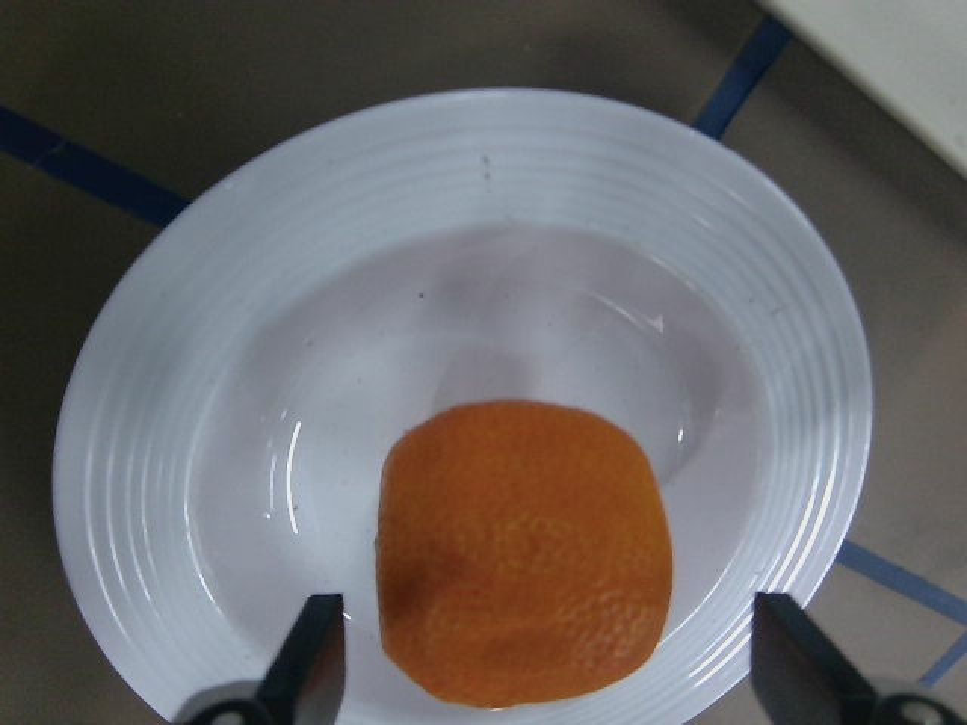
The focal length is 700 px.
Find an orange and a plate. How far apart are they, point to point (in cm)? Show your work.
Orange: at (522, 553), depth ≈ 16.4 cm
Plate: at (168, 348), depth ≈ 16.9 cm
Gap across the image ≈ 9.8 cm
Depth gap = 16.9 - 16.4 = 0.5 cm
Distance = sqrt(gap across the image^2 + depth gap^2) = sqrt(9.8^2 + 0.5^2) = 9.8 cm
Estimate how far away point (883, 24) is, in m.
0.20
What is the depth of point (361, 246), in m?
0.17
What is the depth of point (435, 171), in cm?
16.7
